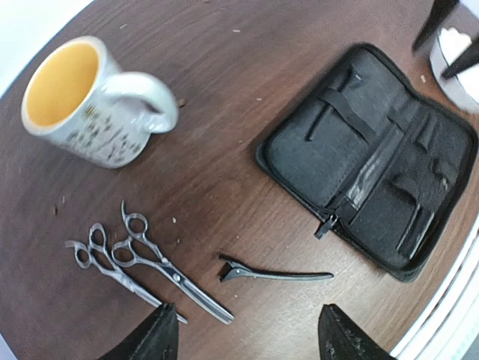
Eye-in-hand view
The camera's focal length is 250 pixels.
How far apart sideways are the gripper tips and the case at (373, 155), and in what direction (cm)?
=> right: 13.6 cm
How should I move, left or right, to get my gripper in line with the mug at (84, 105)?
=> left
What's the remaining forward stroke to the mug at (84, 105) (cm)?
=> 9.4 cm
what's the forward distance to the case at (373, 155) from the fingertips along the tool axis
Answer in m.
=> 0.180 m
